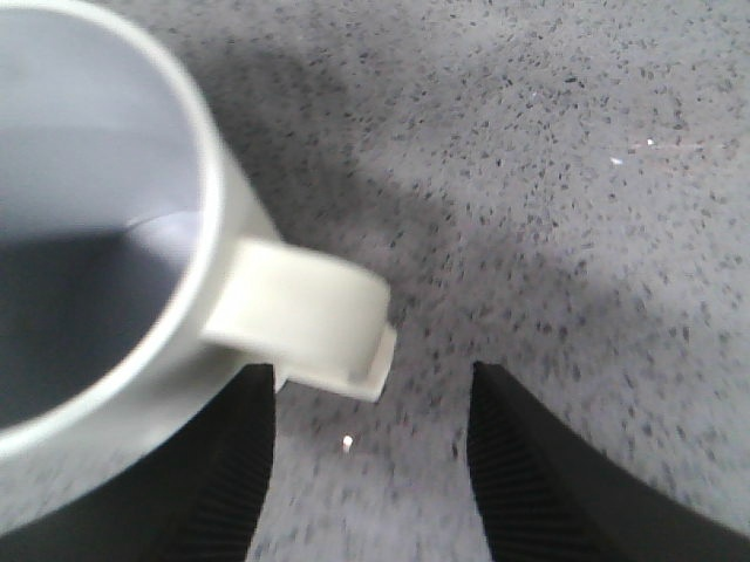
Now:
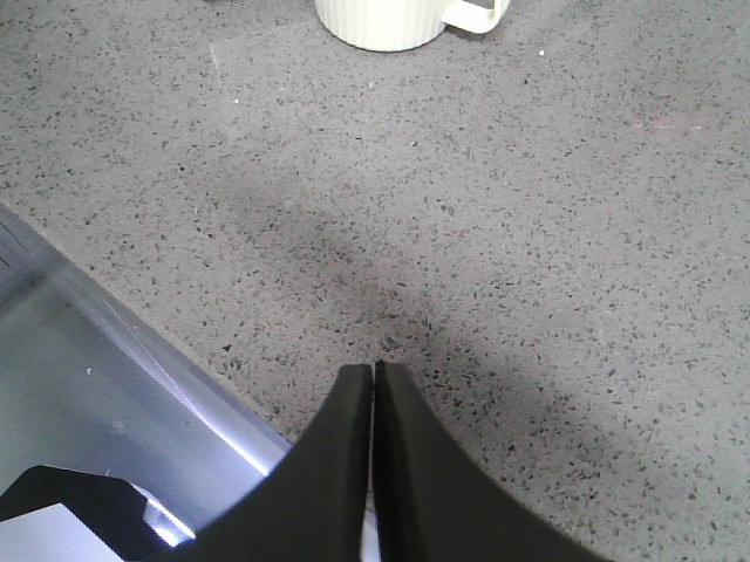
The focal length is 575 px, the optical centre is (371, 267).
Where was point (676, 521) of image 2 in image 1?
out of view
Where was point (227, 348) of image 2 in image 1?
out of view
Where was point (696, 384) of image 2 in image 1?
out of view
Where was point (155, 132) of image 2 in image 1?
out of view
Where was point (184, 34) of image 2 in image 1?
out of view
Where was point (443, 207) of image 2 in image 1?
out of view
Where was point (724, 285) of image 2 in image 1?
out of view
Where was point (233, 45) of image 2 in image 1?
out of view
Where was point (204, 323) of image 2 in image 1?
out of view
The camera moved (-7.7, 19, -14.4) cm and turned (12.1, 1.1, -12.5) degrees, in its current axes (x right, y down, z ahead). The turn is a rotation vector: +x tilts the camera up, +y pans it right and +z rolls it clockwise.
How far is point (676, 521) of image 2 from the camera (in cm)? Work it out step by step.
Match in image 1: out of view, so can't triangulate
Estimated depth ≈ 20.2 cm
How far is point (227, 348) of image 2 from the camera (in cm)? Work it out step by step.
Match in image 1: out of view, so can't triangulate
Estimated depth ≈ 22.6 cm
